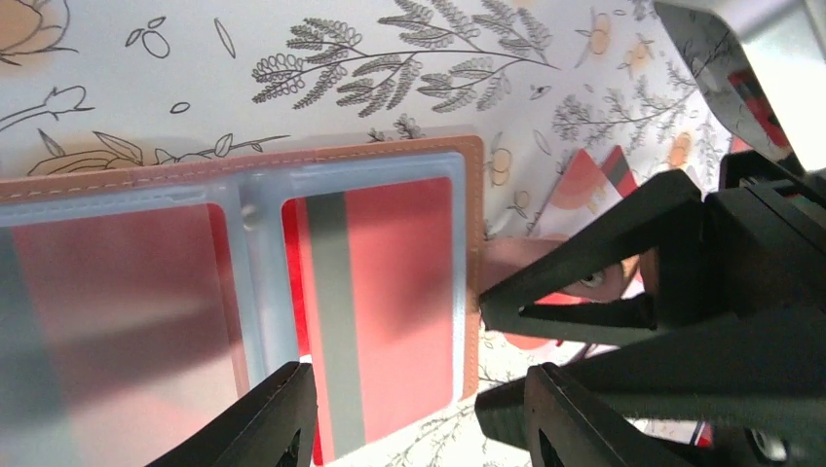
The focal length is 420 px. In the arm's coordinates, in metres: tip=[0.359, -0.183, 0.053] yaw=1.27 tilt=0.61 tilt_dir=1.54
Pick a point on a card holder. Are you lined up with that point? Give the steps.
Card holder: pixel (156, 315)
Where the gripper would land if it went straight down: (354, 321)
Gap right in the image ≈ -0.048 m
Gap up in the image ≈ 0.017 m
Image right, in the arm's axes = (cos(yaw), sin(yaw)) = (cos(1.27), sin(1.27)) = (0.296, 0.955)
Image up, in the arm's axes = (-sin(yaw), cos(yaw)) = (-0.955, 0.296)
Move = gap right × image right + gap up × image up = -0.048 × (0.296, 0.955) + 0.017 × (-0.955, 0.296) = (-0.030, -0.041) m
New position = tip + move = (0.359, -0.183) + (-0.030, -0.041) = (0.329, -0.224) m
Length of the move = √((-0.030)² + (-0.041)²) = 0.051 m
Lined up (within 0.02 m)? 0.051 ≥ 0.02, so no
